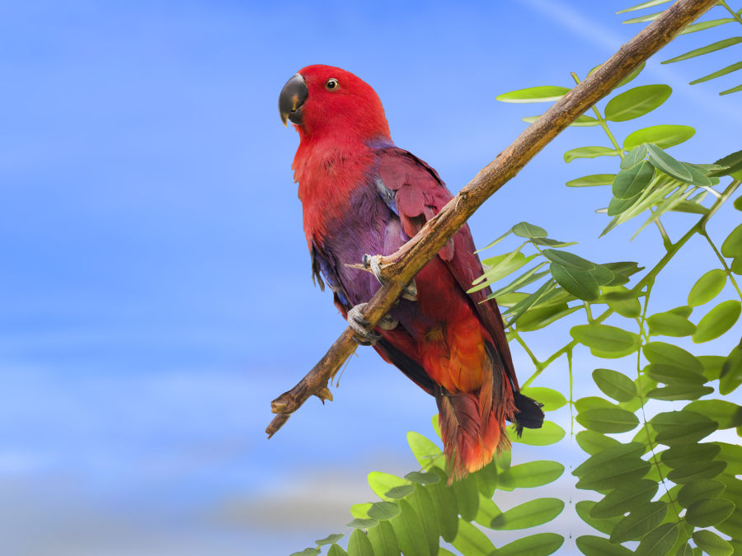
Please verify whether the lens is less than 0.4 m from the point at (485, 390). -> no
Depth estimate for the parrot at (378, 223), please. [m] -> 0.709 m
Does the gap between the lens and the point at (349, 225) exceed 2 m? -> no
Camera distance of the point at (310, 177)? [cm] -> 74.6 cm
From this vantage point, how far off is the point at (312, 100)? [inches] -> 31.4 in
